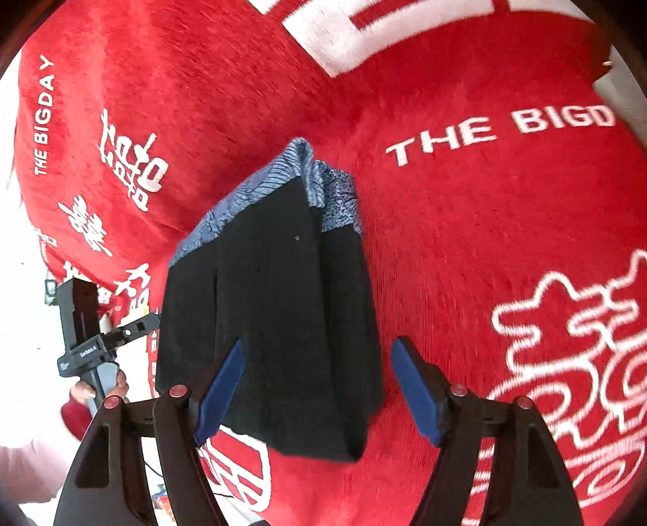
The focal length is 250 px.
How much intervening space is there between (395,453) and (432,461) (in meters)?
0.027

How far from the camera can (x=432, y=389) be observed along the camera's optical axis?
73 millimetres

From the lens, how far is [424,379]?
0.255ft

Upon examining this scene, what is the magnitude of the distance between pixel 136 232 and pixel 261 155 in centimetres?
34.2

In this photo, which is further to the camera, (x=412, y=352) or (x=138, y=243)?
(x=138, y=243)

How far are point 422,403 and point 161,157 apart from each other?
12.92 inches

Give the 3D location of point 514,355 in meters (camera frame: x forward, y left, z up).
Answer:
(0.102, -0.109, -0.051)

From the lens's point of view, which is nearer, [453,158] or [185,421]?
[185,421]

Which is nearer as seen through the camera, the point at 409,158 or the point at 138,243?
the point at 409,158

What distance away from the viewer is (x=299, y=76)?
16.2 centimetres

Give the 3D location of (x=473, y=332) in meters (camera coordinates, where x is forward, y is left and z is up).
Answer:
(0.122, -0.088, -0.040)

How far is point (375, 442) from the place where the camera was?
13.7 centimetres

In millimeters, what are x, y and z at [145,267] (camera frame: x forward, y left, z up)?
(547, 483, -8)

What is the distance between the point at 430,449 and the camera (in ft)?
0.373

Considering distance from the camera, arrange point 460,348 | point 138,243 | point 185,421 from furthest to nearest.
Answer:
1. point 138,243
2. point 460,348
3. point 185,421

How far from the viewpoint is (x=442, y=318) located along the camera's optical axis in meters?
0.136

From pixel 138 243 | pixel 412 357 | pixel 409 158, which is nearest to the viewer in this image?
pixel 412 357

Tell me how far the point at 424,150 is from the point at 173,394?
215 mm

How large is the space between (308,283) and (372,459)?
135mm

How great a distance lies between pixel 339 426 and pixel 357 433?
0.038 ft

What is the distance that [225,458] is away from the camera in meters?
0.227

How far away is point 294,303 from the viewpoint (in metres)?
0.131

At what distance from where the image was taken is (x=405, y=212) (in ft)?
0.558
